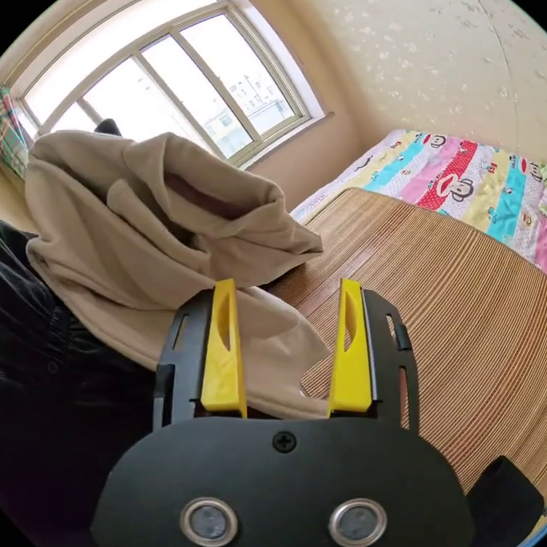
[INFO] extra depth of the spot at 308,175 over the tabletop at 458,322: 126 centimeters
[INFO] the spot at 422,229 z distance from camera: 66 centimeters
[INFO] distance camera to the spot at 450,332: 41 centimeters
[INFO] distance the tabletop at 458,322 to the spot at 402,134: 152 centimeters
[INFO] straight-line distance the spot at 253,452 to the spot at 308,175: 189 centimeters
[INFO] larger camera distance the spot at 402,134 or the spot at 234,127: the spot at 234,127
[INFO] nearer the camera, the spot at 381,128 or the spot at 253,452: the spot at 253,452
